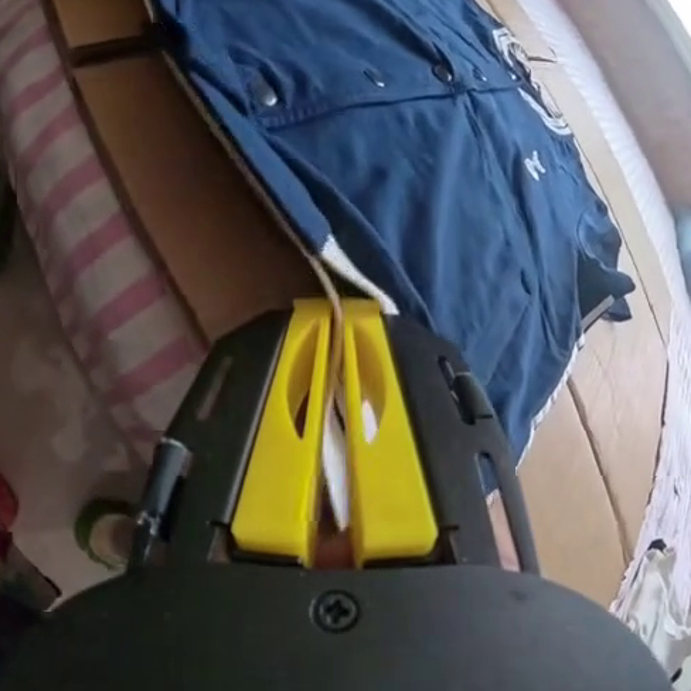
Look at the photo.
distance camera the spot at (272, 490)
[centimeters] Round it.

Its depth is about 7 centimeters.

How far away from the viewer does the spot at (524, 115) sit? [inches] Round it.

Maybe 19 inches.

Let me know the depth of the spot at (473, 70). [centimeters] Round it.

40 centimeters, roughly.

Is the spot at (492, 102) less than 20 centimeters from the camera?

nope

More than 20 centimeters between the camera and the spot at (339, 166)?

yep

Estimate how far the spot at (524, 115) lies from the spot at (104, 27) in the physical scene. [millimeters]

Looks like 529 millimeters.

